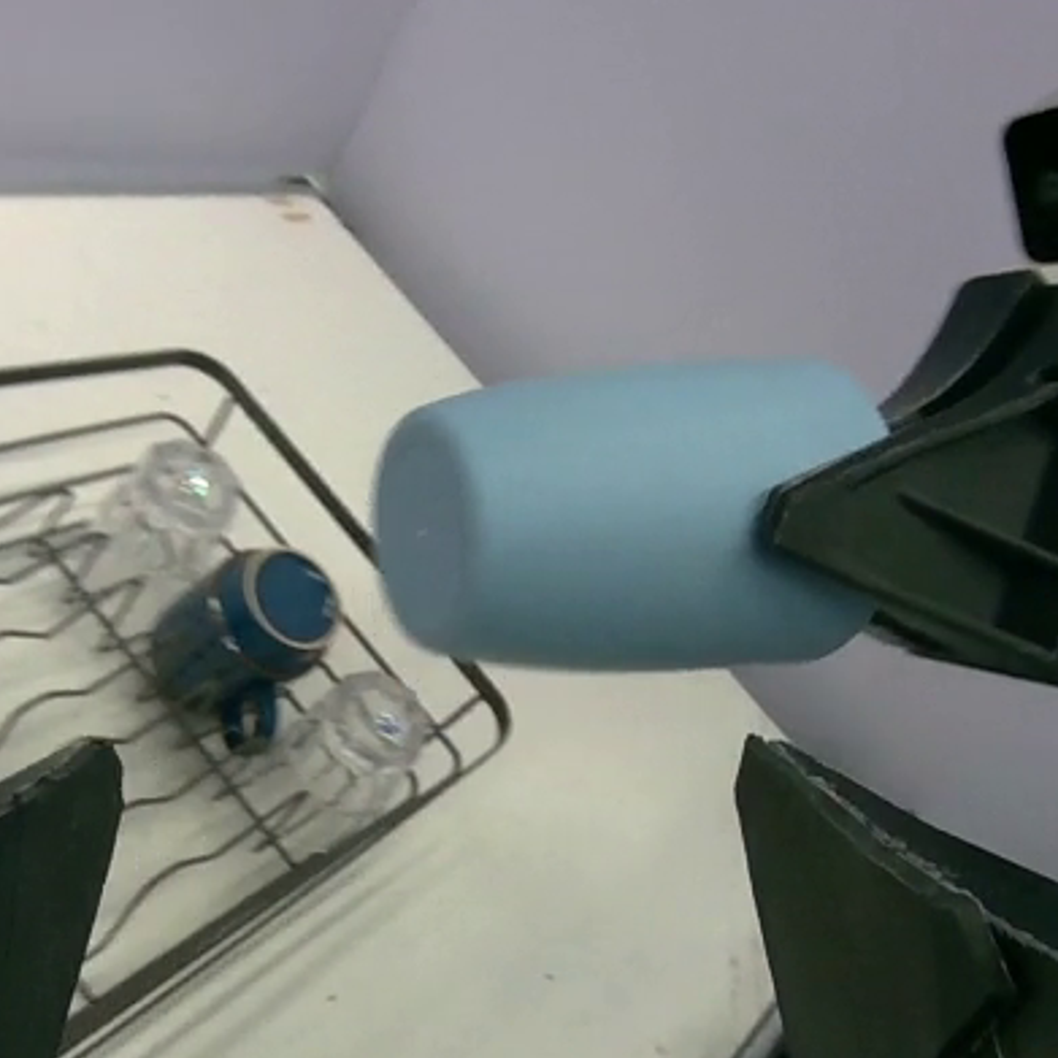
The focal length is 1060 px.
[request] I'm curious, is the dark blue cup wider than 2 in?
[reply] yes
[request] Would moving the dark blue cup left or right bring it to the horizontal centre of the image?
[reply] right
